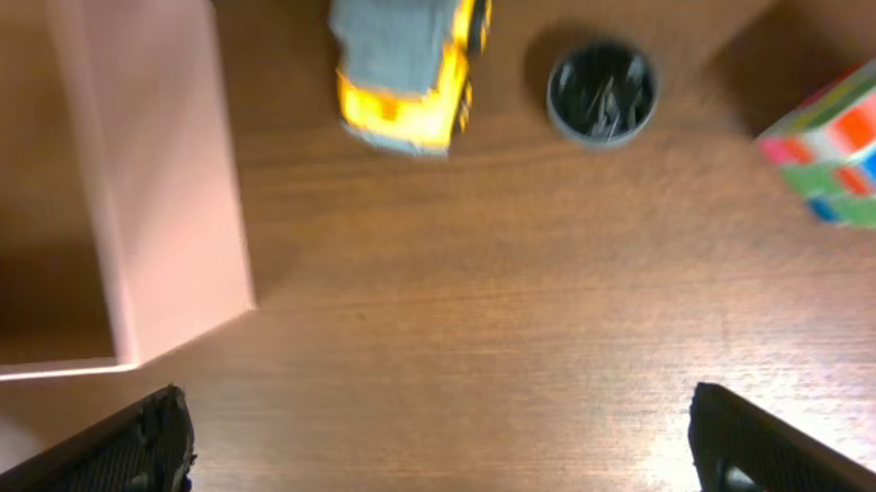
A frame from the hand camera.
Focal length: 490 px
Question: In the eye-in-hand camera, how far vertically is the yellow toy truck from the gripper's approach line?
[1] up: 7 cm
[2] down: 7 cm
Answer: [1] up: 7 cm

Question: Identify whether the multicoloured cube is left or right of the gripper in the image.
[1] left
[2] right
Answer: [2] right

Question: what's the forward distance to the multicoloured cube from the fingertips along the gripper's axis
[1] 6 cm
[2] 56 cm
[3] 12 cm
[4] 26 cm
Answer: [3] 12 cm

